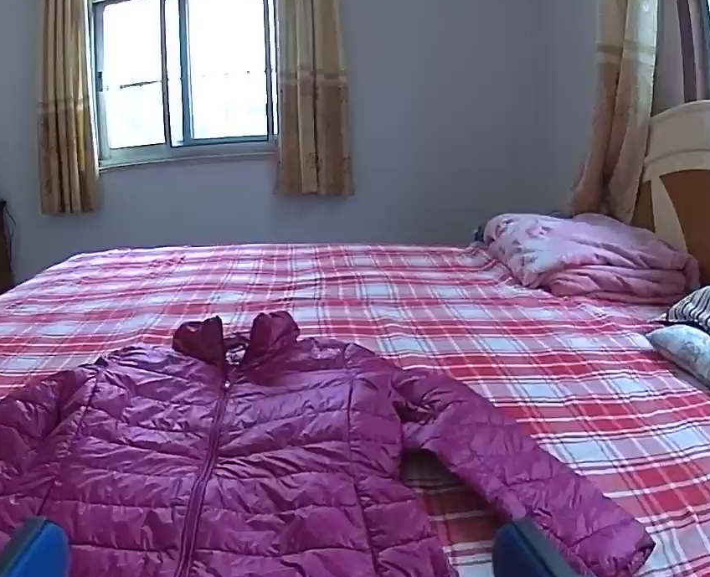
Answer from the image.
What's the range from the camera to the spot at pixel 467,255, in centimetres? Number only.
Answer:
157.2
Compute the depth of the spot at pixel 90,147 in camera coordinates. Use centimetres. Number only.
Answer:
232.6
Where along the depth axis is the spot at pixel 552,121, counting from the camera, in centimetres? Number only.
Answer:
238.0
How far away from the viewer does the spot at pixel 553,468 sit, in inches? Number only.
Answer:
18.8
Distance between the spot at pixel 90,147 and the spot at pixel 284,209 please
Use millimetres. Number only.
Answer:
1059
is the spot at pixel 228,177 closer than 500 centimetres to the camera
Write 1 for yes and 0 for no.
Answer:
1
